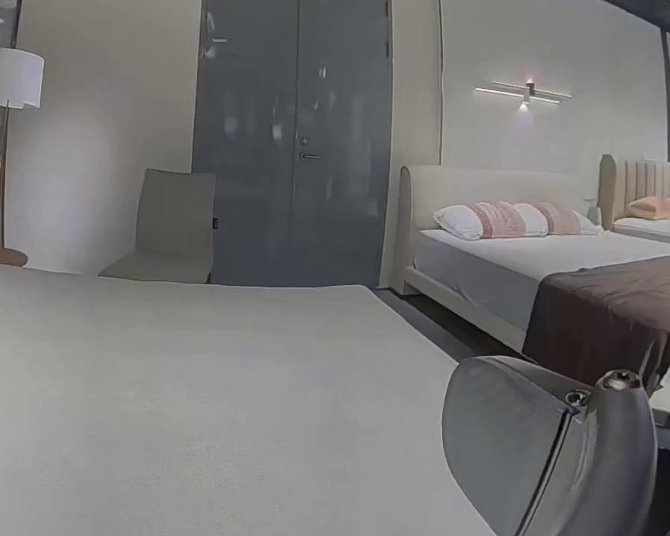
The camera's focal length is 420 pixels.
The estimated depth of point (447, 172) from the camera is 3.12 m.
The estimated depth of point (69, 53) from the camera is 2.20 m.
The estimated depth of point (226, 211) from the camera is 2.85 m.
